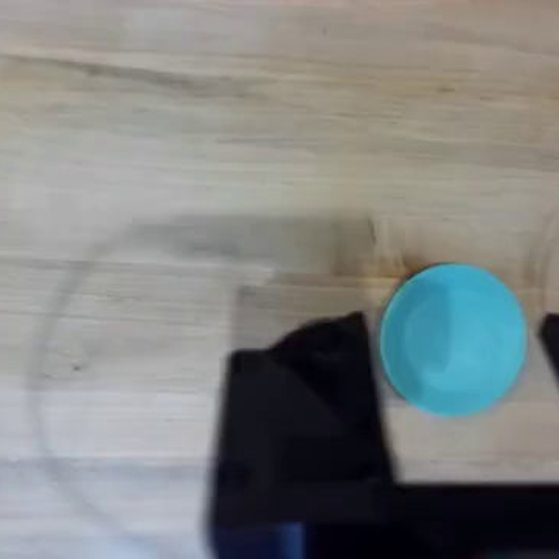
**How wide do my fingers need to spread to hold the sky-blue plate?**
0.11 m

